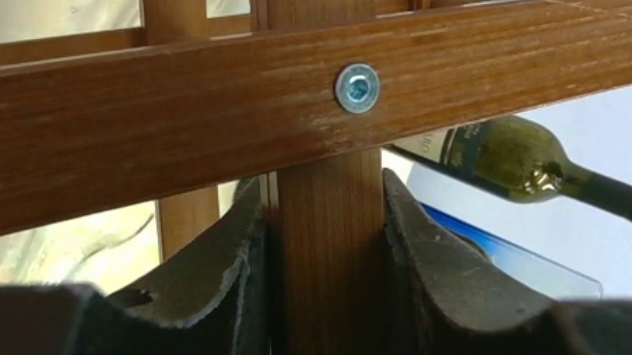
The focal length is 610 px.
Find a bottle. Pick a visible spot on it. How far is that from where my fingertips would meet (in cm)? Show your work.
Where the fingertips would meet: at (328, 172), depth ≈ 14.9 cm
Bottle: at (502, 155), depth ≈ 51.5 cm
Forward = object depth − fingertip depth = 51.5 − 14.9 = 36.6 cm
Right of the fingertips ≈ 14.8 cm
Down from the fingertips ≈ 3.4 cm
Total distance = √(forward² + right² + down²) = √(36.6² + 14.8² + 3.4²) = 39.6 cm
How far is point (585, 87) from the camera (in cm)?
11.4
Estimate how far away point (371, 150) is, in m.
0.10
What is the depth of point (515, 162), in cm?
51.2
